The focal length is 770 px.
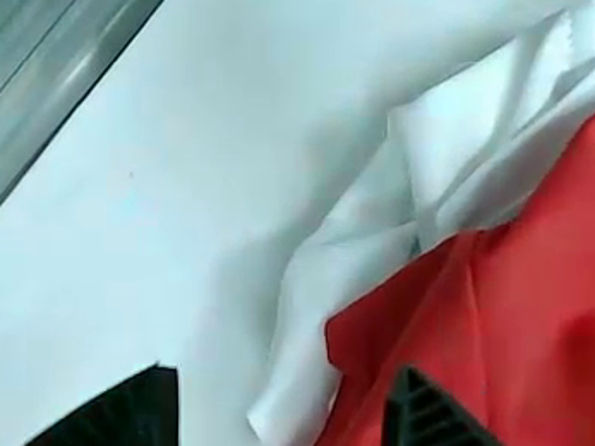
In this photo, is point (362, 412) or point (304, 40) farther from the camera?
point (304, 40)

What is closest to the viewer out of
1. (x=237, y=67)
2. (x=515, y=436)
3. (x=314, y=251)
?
(x=515, y=436)

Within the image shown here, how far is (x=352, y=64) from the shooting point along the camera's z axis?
0.313m

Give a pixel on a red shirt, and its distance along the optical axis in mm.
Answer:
(592,367), 227 mm

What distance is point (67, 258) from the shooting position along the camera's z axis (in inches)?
13.13

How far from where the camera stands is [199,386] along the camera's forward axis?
30.4 centimetres

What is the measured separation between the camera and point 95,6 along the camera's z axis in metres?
0.360

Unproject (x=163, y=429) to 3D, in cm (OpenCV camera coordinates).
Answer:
(-2.1, 3.3, 12.0)

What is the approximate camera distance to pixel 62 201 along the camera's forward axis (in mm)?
340

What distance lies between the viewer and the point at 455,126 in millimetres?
265

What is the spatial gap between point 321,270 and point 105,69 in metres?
0.170

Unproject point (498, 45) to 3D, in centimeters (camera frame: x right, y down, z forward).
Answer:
(7.2, -6.4, 29.8)

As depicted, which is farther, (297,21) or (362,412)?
(297,21)

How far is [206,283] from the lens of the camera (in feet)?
1.023

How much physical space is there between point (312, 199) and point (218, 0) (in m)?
0.099

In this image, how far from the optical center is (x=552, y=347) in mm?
224

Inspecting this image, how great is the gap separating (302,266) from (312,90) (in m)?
0.085

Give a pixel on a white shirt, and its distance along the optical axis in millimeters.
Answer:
(475, 129), 264 millimeters

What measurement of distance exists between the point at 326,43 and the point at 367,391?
0.488 ft
